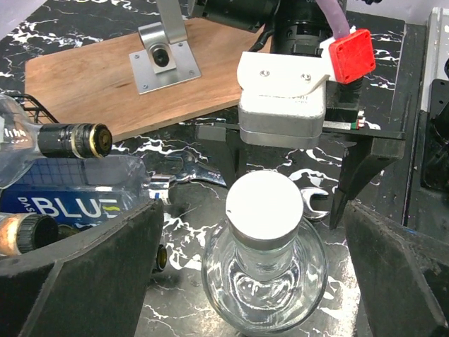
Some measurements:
Destination is the white cap at (264, 202). Moving the metal bracket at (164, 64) there: closer to the camera or farther from the camera? -> closer
To get to the white cap at (264, 202), does the metal bracket need to travel up or down in the frame? -> down
right or left: where does the metal bracket have to go to get to the silver open-end spanner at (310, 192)? -> right
With respect to the metal bracket, is the white cap at (264, 202) on the right or the left as seen in the photo? -> right
What depth direction, closer to the camera or farther from it, takes the silver open-end spanner to the white cap at (264, 202)? -> closer
